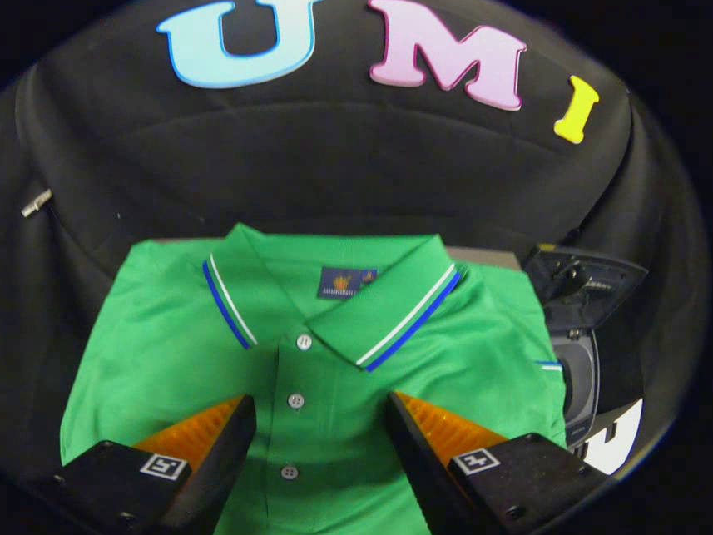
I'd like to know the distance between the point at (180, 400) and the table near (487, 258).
roughly 29.2 cm

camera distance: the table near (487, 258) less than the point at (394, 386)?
no

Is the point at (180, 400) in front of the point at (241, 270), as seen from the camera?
yes

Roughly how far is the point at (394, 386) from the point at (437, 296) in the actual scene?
It comes to 7.0 cm.

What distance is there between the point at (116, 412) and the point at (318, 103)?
Roughly 60.4 cm.

